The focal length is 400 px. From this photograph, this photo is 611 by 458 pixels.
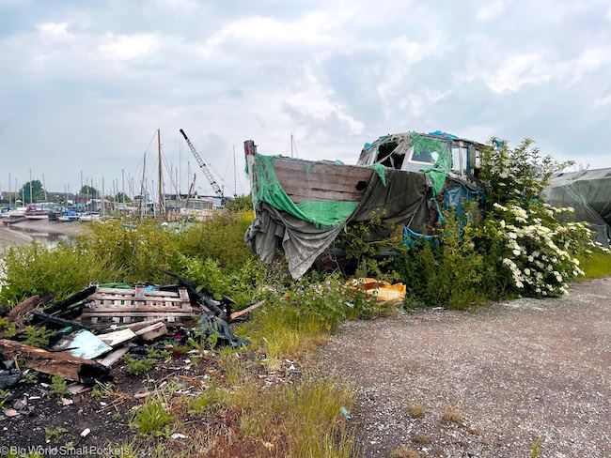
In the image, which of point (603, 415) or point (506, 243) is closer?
point (603, 415)

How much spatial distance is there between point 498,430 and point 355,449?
1192 millimetres

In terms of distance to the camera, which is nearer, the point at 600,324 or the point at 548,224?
the point at 600,324

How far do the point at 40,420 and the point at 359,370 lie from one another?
2859mm

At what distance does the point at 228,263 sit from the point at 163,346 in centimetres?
326

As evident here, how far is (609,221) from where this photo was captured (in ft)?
48.7

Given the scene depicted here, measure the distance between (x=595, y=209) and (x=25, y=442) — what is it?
17816 millimetres

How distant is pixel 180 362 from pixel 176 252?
3.40 metres

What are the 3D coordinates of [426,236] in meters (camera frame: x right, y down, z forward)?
(2.33, 0.15, 7.77)

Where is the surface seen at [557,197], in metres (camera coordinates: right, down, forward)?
(10.04, -1.25, 16.05)

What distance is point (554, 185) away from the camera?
1648cm

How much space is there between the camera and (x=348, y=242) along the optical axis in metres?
7.82

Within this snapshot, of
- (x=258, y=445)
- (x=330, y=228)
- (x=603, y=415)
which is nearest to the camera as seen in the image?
(x=258, y=445)

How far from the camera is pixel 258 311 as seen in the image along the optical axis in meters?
6.16

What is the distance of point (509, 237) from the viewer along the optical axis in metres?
7.49

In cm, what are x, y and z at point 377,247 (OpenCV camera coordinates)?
(138, 35, 776)

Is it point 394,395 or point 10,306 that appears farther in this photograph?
point 10,306

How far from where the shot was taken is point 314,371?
4.13 m

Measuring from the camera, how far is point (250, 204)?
66.0 ft

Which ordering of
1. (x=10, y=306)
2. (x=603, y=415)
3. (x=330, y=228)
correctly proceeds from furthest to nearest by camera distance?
(x=330, y=228)
(x=10, y=306)
(x=603, y=415)

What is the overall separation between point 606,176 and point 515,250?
1096 cm

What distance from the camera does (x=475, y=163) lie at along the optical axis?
9.41 metres

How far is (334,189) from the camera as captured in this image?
7.73 metres
